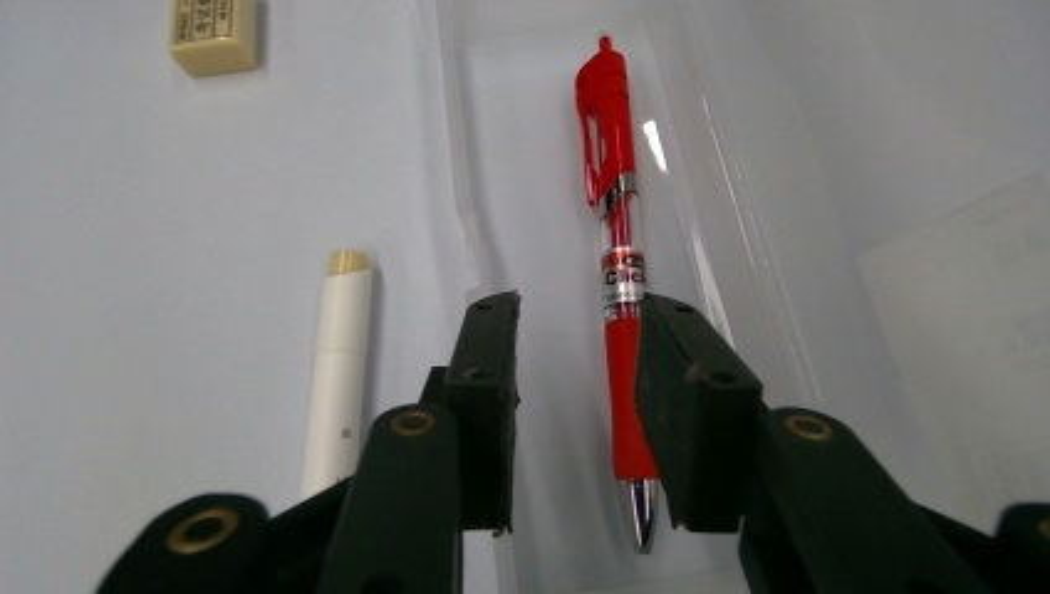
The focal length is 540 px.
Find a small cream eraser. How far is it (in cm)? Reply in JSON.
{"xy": [214, 40], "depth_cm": 16.8}
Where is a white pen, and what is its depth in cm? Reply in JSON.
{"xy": [333, 429], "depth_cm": 13.0}
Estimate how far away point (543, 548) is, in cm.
12.9
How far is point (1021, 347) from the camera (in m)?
0.09
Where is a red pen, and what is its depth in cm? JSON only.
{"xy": [603, 97], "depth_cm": 15.8}
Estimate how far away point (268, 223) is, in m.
0.16
